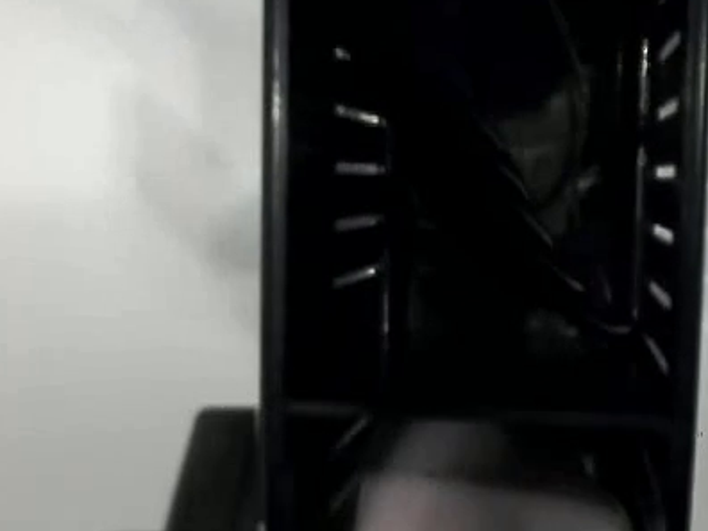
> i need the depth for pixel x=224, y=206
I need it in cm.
30.4 cm.
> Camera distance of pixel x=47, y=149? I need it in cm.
31.2 cm.
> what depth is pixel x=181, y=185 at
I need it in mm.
306 mm.
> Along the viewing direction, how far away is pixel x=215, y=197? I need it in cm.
30.4 cm.
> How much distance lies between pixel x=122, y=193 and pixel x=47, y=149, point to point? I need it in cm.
2.1 cm.
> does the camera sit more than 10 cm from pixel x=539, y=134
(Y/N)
Y.
